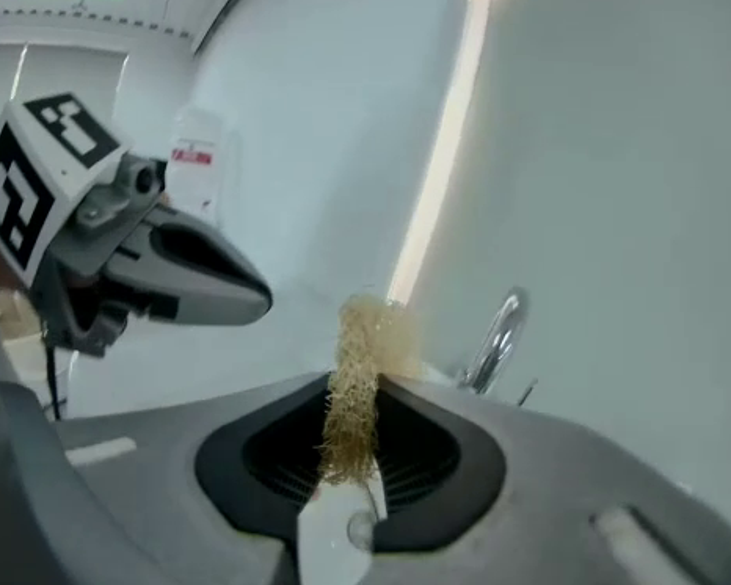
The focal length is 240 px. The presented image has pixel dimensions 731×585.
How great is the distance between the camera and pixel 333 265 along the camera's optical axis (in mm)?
558

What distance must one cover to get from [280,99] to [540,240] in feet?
2.971

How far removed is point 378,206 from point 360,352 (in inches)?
15.55

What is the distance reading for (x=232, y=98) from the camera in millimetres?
908

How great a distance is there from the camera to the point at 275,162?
2.229ft

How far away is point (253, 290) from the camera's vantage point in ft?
0.483

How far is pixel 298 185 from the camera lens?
24.08 inches

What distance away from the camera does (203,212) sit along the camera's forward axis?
995 mm

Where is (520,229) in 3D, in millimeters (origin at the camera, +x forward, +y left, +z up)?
(404, -302, 114)

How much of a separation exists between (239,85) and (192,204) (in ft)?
2.240

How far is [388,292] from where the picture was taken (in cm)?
54.0

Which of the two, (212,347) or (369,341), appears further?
(212,347)

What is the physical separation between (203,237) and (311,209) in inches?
18.50

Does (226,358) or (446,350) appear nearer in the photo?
(226,358)

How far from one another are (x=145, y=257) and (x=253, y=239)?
77.4 centimetres

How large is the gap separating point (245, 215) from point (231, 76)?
3.369ft

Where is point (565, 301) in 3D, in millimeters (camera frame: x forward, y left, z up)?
(372, -373, -29)

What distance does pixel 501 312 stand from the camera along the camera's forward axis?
1.490ft

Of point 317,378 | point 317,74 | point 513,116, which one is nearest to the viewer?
point 317,378

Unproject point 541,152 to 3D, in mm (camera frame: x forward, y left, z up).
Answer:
(343, -342, 254)

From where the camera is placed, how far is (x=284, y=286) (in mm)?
628

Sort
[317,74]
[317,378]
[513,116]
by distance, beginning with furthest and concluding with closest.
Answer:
[317,74]
[513,116]
[317,378]

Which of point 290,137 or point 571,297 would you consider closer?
point 571,297
